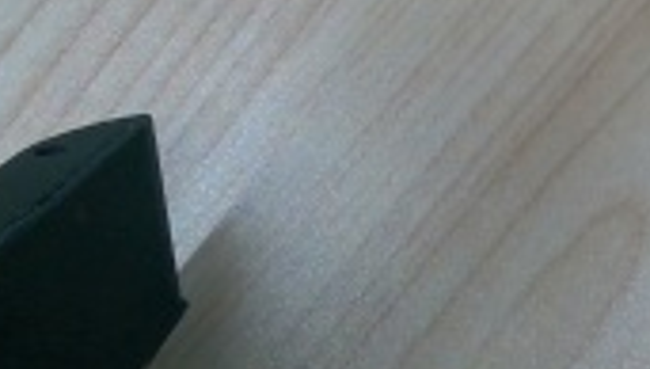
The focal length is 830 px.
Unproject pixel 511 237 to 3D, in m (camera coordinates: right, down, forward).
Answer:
(0.022, 0.006, 0.097)

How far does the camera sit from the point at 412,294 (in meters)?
0.10

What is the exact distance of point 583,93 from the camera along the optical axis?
0.335ft

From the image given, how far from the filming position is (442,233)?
0.10 meters

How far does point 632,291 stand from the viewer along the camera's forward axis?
92mm

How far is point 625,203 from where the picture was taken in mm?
96

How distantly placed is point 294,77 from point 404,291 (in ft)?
0.11

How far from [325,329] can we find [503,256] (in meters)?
0.02

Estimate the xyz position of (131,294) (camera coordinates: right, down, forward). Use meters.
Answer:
(-0.017, 0.010, 0.084)

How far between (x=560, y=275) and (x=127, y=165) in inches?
1.91

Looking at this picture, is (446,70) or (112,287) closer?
(112,287)

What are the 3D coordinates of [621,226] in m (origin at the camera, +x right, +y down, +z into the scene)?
(0.036, 0.005, 0.095)

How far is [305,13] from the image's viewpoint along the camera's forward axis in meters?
0.11

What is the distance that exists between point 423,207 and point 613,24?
36mm

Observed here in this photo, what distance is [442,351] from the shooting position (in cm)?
9.4

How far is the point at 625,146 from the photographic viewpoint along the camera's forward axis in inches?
3.88

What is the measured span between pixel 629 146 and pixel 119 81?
0.07 metres

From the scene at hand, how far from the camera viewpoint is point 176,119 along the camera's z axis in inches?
4.41

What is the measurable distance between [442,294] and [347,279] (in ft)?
0.04
